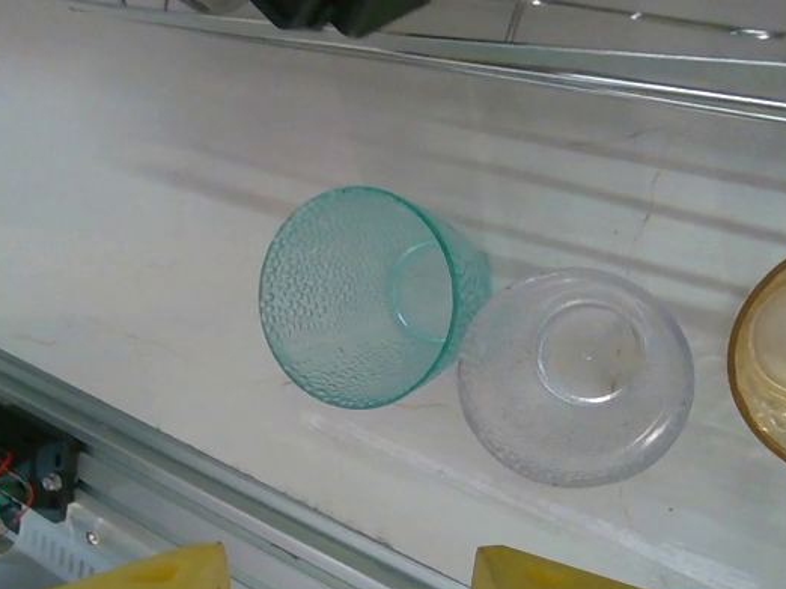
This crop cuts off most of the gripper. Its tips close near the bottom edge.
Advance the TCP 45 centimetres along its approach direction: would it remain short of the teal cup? No
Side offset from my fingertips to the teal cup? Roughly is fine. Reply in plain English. It comes to 3 centimetres right.
